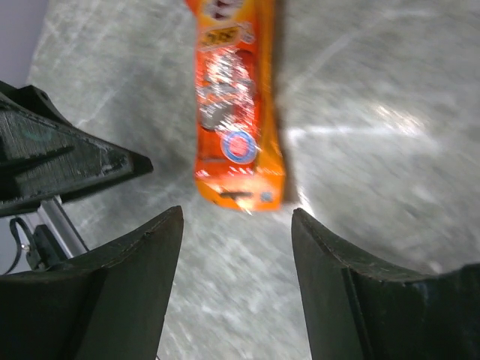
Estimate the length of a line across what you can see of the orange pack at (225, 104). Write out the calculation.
Actual size ≈ 5.4 cm
Opposite edges: (197, 106), (272, 103)
Size in pixels = √((272 - 197)² + (106 - 103)²) = 75 px
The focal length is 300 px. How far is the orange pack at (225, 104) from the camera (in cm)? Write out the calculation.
Distance = focal length × actual size / size in pixels = 300 × 5.4 / 75 = 21.6 cm
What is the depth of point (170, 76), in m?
0.276
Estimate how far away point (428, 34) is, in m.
0.168
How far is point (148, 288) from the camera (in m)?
0.098
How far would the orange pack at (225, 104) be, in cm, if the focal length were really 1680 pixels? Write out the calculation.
Distance = focal length × actual size / size in pixels = 1680 × 5.4 / 75 = 121.0 cm
